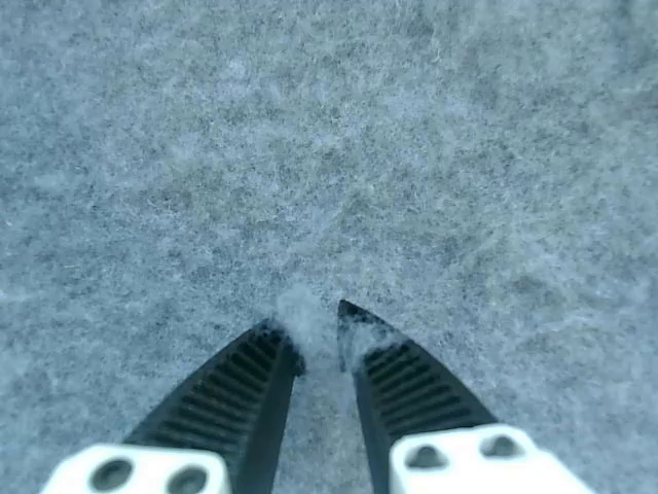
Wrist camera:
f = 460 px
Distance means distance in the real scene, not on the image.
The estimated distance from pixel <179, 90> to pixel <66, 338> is 8.3 cm.
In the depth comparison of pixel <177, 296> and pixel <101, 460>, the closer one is pixel <101, 460>.
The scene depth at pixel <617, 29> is 13.2 cm.
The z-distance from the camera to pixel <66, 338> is 14.2 cm.
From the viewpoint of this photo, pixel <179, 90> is 14.3 cm away.
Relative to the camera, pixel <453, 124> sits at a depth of 13.5 cm.
